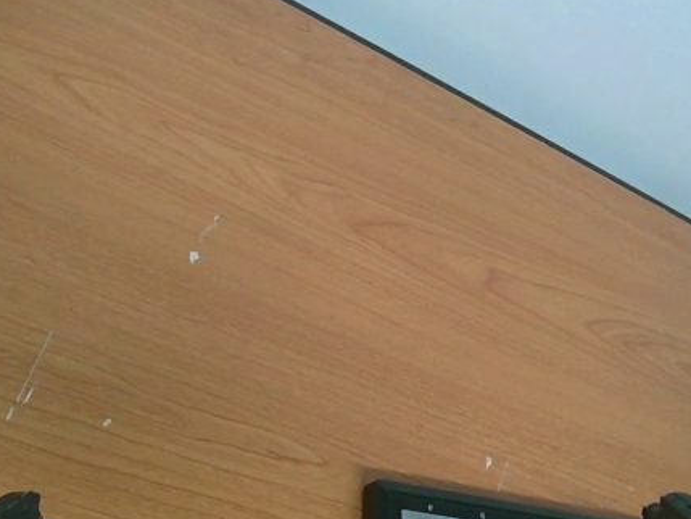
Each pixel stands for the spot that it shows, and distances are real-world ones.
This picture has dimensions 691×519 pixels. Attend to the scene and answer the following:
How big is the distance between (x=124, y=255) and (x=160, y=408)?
88mm

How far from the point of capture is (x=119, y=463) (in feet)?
0.89

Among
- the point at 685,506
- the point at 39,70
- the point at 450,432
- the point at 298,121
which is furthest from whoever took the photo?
the point at 298,121

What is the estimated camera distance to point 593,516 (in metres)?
0.35

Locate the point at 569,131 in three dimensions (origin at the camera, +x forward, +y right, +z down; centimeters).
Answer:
(63.5, 22.2, -12.6)

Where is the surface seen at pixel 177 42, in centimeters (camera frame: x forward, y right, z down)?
(45.2, -11.8, -15.2)

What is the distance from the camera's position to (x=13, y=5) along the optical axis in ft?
1.33

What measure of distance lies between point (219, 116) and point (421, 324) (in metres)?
0.19

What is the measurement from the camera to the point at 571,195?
566 millimetres

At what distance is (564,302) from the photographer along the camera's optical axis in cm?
47.5

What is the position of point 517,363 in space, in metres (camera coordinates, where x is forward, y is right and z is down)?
(0.416, 0.114, 0.069)

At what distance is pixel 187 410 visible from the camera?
0.30m

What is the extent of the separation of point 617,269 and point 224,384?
0.37 m

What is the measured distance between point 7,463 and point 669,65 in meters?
0.59

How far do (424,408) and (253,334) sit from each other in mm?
108

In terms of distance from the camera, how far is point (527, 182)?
1.796ft

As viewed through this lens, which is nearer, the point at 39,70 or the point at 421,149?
the point at 39,70

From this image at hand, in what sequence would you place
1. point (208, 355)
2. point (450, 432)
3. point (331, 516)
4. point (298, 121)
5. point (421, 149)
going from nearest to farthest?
point (331, 516) < point (208, 355) < point (450, 432) < point (298, 121) < point (421, 149)

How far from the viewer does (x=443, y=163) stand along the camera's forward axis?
50.9cm

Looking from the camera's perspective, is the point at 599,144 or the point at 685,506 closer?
the point at 685,506

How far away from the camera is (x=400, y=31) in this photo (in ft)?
1.93

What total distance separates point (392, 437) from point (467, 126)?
313mm
